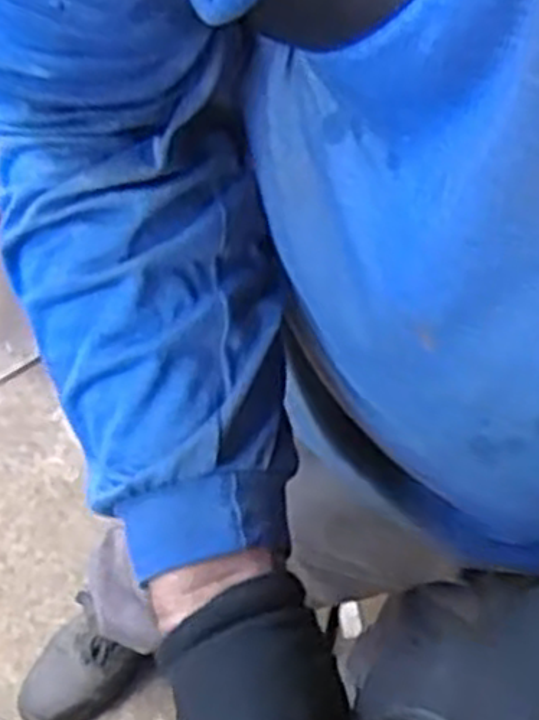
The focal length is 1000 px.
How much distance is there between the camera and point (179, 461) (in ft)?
1.31

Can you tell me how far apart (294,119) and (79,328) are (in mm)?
119

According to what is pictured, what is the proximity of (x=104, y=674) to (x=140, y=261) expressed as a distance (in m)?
0.97

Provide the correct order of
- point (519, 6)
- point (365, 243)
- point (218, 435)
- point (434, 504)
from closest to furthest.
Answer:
point (519, 6), point (365, 243), point (218, 435), point (434, 504)

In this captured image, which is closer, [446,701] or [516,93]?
[516,93]

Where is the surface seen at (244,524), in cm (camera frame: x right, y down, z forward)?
(-1.0, 6.7, 40.4)

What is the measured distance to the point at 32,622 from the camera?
1380 millimetres

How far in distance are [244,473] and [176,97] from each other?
5.99 inches

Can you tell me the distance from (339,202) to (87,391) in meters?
0.13

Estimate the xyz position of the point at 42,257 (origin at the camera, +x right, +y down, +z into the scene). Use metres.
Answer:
(-0.094, -0.042, 0.420)

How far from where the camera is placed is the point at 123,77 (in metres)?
0.39

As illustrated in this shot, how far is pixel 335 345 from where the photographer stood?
42.2 cm

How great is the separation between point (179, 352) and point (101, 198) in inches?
2.67

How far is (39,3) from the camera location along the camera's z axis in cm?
35.0

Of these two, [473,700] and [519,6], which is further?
[473,700]

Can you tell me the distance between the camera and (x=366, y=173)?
356 mm

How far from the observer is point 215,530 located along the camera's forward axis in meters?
0.40

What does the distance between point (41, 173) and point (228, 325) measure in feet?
0.31

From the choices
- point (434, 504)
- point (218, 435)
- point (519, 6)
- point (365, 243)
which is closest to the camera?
point (519, 6)

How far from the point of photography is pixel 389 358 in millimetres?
377

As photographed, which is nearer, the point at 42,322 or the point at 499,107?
the point at 499,107

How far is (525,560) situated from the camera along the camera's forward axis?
0.54 m

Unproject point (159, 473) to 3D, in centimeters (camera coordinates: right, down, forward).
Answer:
(-4.4, 4.6, 39.8)
